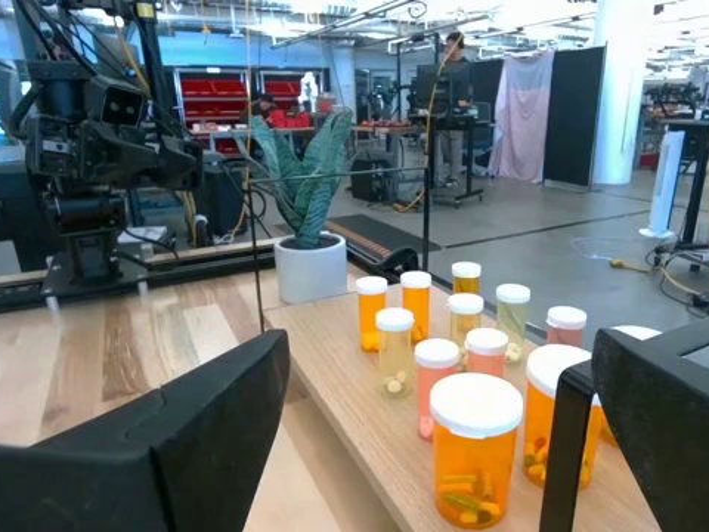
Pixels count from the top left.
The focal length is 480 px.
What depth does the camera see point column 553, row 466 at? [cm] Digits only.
14.7
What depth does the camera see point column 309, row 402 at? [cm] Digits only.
44.1
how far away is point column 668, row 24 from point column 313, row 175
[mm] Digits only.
5286
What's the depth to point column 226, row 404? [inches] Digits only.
3.0
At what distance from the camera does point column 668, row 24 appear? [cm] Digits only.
429.8
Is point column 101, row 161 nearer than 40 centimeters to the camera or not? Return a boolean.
False
